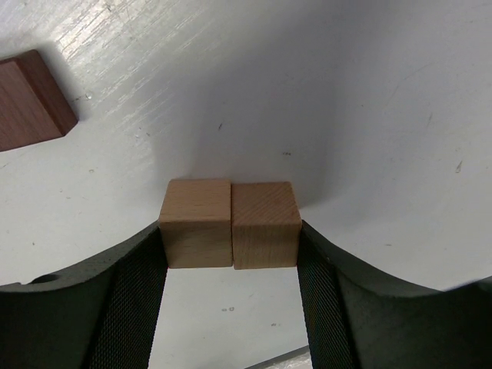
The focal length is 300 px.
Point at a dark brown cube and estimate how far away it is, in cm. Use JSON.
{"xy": [36, 114], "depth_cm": 10.8}
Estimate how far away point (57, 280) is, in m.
0.07
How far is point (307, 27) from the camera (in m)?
0.11
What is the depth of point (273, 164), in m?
0.14
